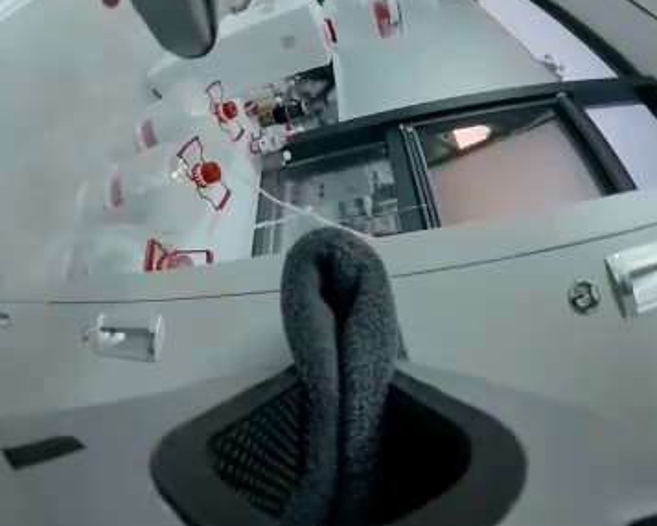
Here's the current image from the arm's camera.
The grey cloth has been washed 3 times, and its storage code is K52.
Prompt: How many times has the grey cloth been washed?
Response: 3 times

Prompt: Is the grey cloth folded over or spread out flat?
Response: Folded over

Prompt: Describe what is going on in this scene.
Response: A folded grey cloth stands up from a dark holder in the foreground, in front of a pale cabinet front with metal handles. Behind it, on the pale surface, are large clear bottles with red caps and handles. There is also a dark-framed opening with glass, and some smaller bottles are grouped nearby.

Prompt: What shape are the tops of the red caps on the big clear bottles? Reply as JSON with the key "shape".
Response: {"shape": "round"}

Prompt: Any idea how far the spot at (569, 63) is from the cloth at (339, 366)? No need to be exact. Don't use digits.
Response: two hundred three centimetres

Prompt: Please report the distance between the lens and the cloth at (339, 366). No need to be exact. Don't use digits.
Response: nine centimetres

